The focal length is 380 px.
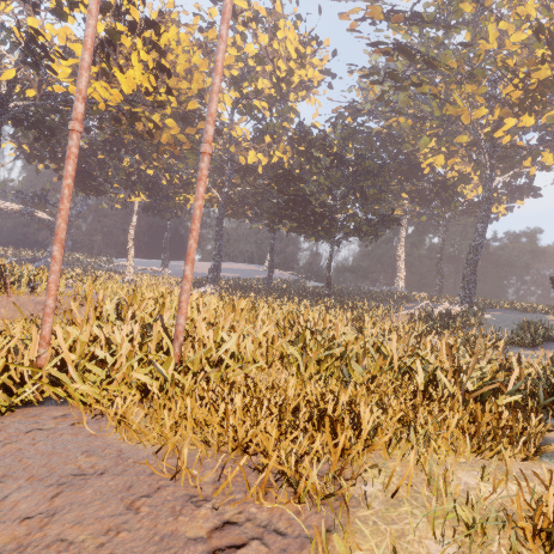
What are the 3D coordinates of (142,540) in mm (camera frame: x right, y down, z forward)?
(-995, 1989, 2890)

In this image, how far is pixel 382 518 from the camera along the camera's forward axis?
3.04 m

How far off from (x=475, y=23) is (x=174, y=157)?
3631 centimetres

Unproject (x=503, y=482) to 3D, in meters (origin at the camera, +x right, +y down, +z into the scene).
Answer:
(2.32, 2.11, 3.61)

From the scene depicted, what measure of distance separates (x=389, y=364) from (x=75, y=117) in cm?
730

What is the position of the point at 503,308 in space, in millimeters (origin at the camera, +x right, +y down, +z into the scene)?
(23935, 3322, 38114)

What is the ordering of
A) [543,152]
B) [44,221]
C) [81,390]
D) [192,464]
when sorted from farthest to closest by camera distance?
[44,221]
[543,152]
[81,390]
[192,464]

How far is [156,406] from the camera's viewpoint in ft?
16.2

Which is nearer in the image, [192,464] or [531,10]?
[192,464]

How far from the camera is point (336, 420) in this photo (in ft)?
14.8

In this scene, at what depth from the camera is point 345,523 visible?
9.86 feet

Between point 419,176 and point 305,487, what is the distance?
47549 mm

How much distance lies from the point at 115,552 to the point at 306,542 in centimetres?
138

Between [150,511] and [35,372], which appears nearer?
[150,511]

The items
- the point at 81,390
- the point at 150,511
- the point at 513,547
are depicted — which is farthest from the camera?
the point at 81,390

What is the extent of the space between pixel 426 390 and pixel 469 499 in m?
3.11

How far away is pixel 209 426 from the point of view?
4815 mm

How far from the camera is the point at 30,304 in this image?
17.1 meters

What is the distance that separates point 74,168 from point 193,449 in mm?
4944

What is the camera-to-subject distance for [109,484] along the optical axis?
3.61 meters

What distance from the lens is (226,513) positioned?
3203 mm

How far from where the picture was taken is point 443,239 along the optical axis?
49.7m

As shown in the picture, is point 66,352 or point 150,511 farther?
point 66,352
